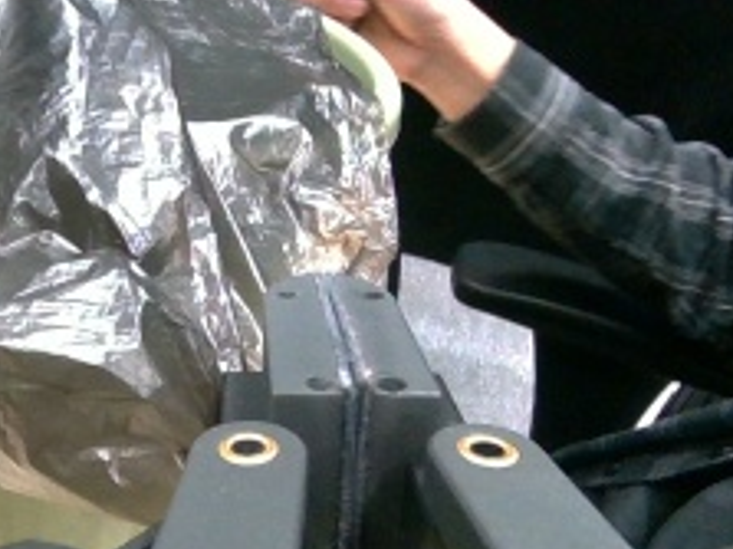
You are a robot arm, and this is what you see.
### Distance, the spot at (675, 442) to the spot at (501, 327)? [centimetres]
approx 150.0 centimetres

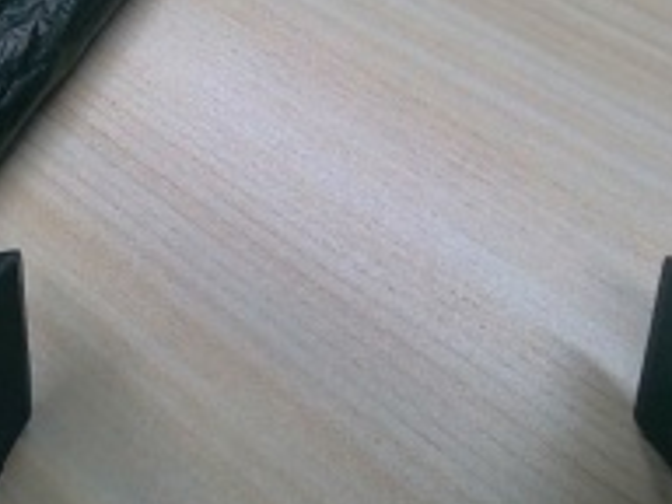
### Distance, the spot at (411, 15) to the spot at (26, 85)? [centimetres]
approx 6.9 centimetres

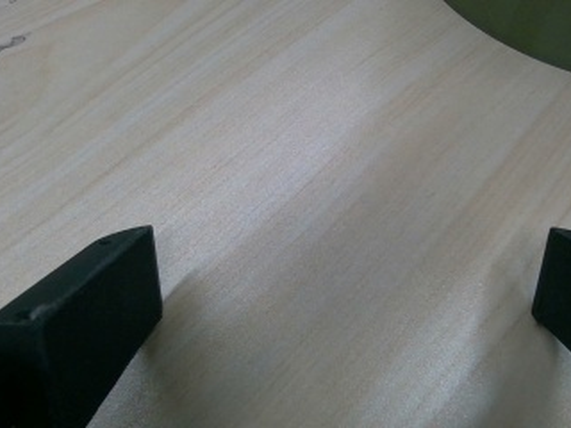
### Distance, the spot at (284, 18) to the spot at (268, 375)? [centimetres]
approx 12.7 centimetres

